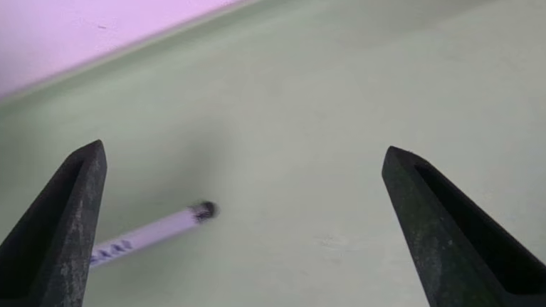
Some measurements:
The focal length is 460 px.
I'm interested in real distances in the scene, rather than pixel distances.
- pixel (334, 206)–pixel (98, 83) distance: 12.6 cm
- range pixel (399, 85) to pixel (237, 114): 8.0 cm
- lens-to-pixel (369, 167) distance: 22.7 cm
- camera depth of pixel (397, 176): 12.4 cm
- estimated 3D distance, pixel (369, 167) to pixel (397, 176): 10.4 cm
